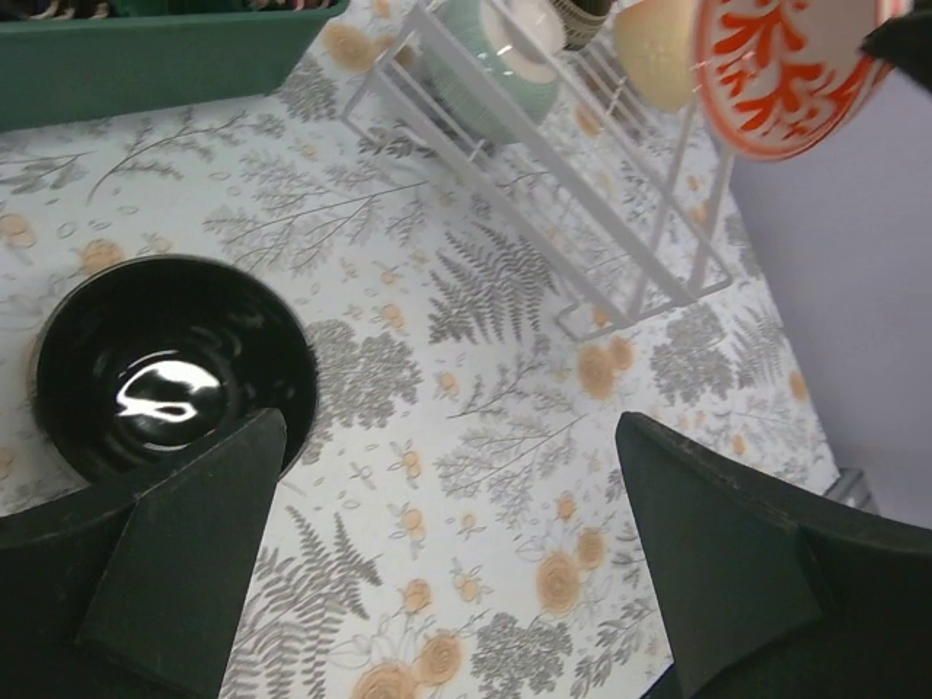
Q: Give me the fingertip distance to the green tray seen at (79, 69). Answer in centimeters. No need to be exact.
A: 24 cm
Q: What's the approach-axis offset to the black bowl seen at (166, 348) from the fingertips, in centimeters? No need to be exact.
A: 9 cm
Q: How far should the hand move laterally to line up with the black bowl, in centimeters? No need to be exact.
A: 14 cm left
